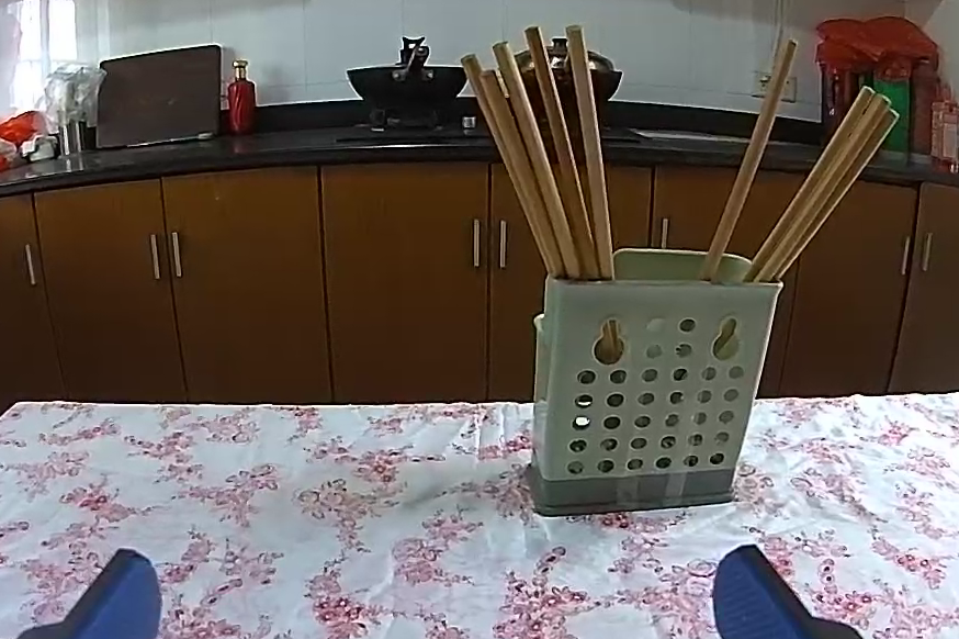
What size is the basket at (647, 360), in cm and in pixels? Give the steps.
Actual size ≈ 14.9 cm
Opposite edges: (648, 508), (660, 251)
Size in the image = sqrt((660 - 648)^2 + (508 - 251)^2) = 257 px
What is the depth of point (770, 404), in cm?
50.0
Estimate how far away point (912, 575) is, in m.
0.293
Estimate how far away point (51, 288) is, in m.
1.464
